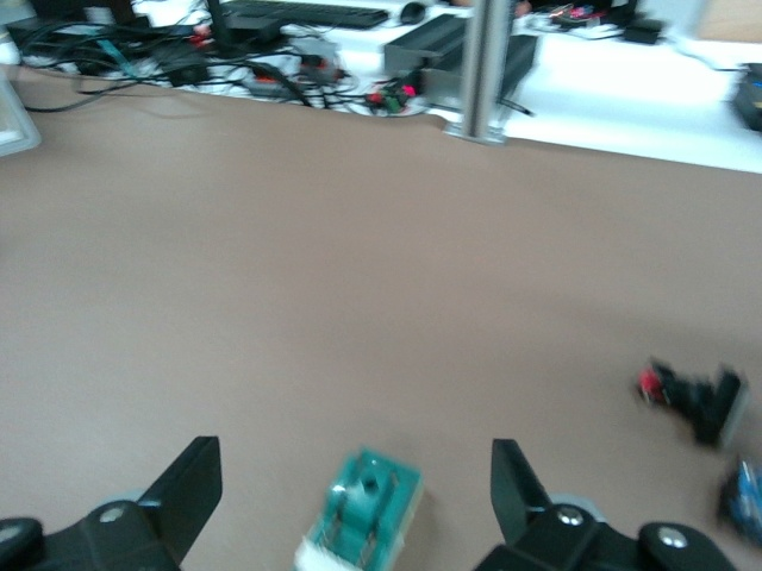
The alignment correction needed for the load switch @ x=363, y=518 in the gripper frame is 1 millimeter left and 71 millimeters down.
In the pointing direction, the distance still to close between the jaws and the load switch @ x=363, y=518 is 84 millimeters.
